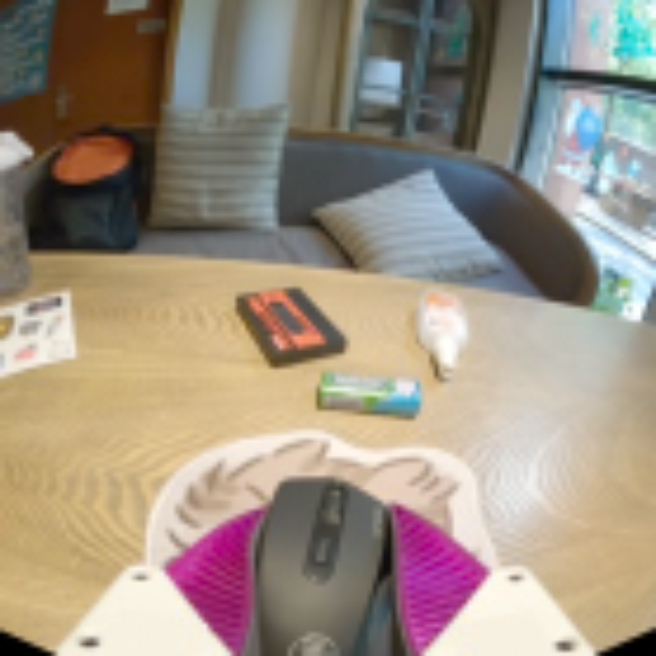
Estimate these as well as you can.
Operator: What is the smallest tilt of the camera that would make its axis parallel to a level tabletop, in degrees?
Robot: 32
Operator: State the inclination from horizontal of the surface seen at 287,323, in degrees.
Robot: 2
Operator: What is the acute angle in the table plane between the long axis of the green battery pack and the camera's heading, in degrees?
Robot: 89
